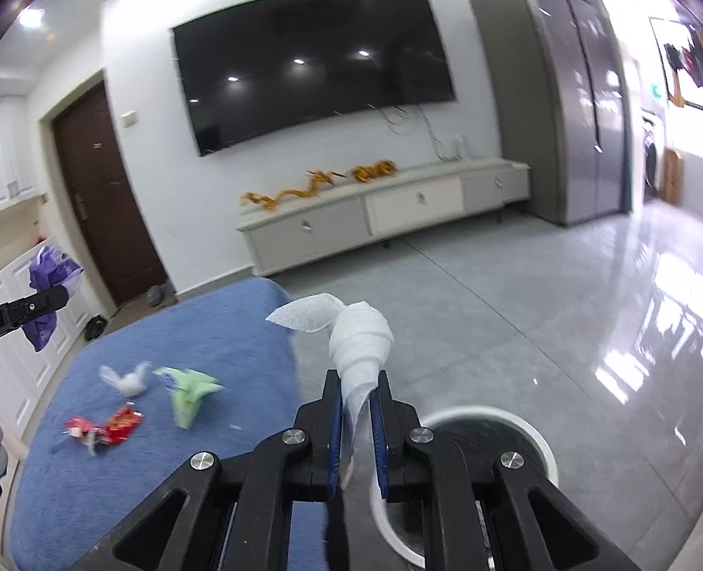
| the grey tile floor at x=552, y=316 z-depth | 3.1 feet. |
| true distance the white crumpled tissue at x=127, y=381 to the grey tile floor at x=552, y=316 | 4.1 feet. |
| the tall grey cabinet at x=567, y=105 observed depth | 3.7 feet. |
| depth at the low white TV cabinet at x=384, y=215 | 5.1 feet. |
